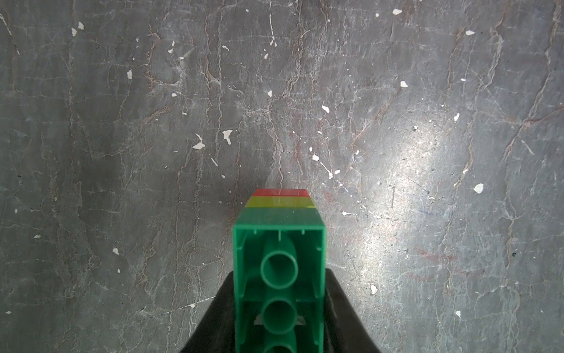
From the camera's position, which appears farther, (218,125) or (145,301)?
(145,301)

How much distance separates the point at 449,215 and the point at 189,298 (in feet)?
0.732

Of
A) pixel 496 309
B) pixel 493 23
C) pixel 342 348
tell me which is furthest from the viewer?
pixel 496 309

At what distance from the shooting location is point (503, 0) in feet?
0.514

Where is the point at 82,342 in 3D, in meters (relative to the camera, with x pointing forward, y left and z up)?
(0.204, 0.176, -0.136)

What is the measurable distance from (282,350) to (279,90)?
149 mm

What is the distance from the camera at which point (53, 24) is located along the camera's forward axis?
6.51 inches

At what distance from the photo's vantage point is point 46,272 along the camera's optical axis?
0.195m

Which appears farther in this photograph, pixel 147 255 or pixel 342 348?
pixel 147 255

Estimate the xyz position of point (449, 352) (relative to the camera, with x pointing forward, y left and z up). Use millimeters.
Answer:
(197, -139, -136)

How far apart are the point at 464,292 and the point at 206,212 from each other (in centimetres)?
22.0

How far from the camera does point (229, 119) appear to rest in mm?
173

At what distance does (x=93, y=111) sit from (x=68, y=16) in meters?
0.071

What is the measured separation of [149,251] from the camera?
190 mm

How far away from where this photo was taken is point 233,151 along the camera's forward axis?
177 mm

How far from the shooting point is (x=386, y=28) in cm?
16.1

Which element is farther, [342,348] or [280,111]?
[280,111]

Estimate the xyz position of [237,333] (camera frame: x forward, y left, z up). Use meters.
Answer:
(0.065, 0.013, -0.041)

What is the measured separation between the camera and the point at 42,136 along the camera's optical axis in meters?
0.178

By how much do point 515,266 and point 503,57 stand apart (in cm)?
15.3

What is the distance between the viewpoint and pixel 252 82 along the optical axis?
16.9cm

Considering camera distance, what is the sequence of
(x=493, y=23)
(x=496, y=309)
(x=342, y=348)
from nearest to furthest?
(x=342, y=348)
(x=493, y=23)
(x=496, y=309)

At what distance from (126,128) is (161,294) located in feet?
0.437
